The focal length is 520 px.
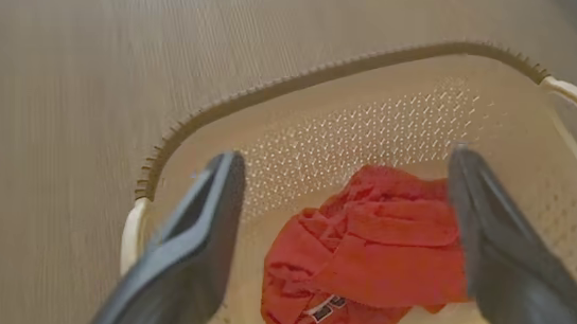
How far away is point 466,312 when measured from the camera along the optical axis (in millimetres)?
412

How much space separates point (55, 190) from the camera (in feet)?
1.74

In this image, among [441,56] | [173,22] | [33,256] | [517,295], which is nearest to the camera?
[517,295]

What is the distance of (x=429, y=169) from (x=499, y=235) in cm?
40.0

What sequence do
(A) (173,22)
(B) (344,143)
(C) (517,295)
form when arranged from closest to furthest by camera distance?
1. (C) (517,295)
2. (B) (344,143)
3. (A) (173,22)

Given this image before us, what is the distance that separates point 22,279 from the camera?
0.50m

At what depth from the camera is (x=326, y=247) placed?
0.42m

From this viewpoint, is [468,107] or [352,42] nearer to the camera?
[468,107]

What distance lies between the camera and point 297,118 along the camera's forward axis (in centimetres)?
39.3

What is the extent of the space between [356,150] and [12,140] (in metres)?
0.35

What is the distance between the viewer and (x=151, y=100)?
56.2 cm

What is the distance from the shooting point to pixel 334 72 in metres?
0.37

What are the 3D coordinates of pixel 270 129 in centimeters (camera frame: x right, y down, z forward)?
(-1.3, -2.4, 39.3)

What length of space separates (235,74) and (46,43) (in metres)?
0.22

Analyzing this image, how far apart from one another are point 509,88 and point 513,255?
33.5 cm

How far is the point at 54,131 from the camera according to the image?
55.8 cm

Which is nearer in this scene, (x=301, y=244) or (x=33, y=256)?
(x=301, y=244)

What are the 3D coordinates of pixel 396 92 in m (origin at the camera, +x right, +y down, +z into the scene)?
(0.083, -0.054, 0.400)

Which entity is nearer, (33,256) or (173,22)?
(33,256)

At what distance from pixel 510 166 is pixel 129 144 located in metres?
0.36

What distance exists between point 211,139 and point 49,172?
0.813ft

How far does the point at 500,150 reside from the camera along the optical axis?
421 mm

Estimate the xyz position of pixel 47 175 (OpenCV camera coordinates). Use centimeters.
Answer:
(-22.9, 1.1, 53.7)
